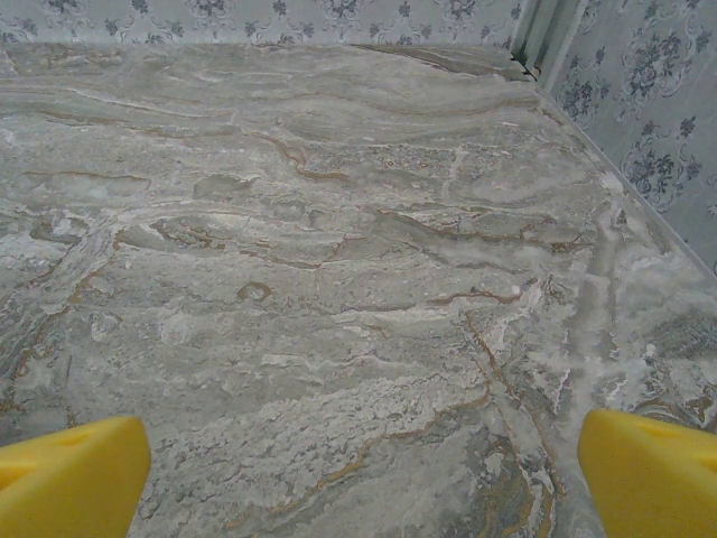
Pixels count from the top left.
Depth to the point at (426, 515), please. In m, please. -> 0.145 m
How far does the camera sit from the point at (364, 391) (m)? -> 0.171 m
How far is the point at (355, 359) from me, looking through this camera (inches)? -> 7.1 in
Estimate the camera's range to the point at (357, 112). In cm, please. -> 30.8 cm
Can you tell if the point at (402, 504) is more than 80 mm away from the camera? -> Yes
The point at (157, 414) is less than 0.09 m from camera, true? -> No
